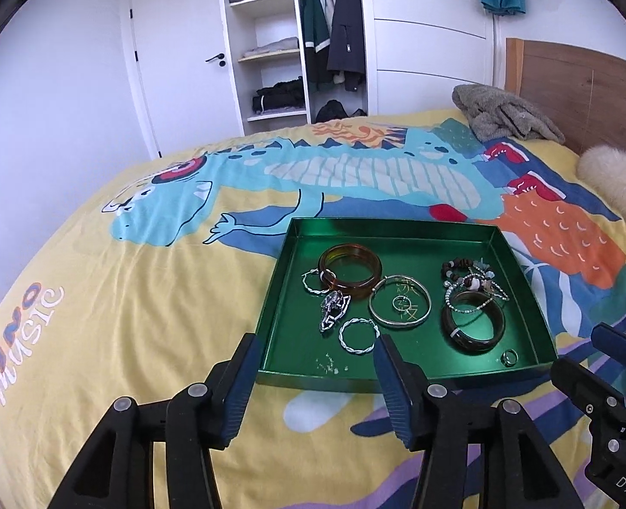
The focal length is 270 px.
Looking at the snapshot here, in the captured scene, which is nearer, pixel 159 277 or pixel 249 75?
pixel 159 277

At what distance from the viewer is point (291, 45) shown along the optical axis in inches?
44.18

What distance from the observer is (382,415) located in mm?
184

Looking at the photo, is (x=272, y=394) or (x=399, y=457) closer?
(x=399, y=457)

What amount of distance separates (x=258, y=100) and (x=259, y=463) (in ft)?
5.47

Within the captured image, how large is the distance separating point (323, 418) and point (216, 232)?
32.1cm

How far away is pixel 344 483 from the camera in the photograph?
14.5 cm

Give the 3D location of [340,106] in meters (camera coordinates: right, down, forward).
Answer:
(0.164, -0.903, 1.425)

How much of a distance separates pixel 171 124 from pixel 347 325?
7.604 ft

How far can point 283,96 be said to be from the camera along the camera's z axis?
1.33 metres

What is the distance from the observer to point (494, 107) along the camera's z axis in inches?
20.33

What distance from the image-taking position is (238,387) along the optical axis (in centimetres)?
8.1

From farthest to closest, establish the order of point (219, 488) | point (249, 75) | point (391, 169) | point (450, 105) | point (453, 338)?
1. point (249, 75)
2. point (450, 105)
3. point (391, 169)
4. point (453, 338)
5. point (219, 488)

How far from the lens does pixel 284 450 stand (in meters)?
0.17

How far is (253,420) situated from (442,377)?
16.4 cm

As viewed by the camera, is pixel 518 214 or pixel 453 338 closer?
pixel 453 338

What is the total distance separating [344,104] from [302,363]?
165.1cm

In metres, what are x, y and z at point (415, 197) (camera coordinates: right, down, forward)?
(0.170, -0.096, 0.411)

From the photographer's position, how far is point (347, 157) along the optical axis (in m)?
0.59

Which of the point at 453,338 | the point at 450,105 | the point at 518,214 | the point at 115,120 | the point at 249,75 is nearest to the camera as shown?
the point at 453,338

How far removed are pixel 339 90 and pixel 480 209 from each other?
4.632 feet

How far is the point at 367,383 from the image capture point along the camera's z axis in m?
0.19

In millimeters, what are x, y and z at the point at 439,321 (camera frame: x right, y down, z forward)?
(134, 69, 251)
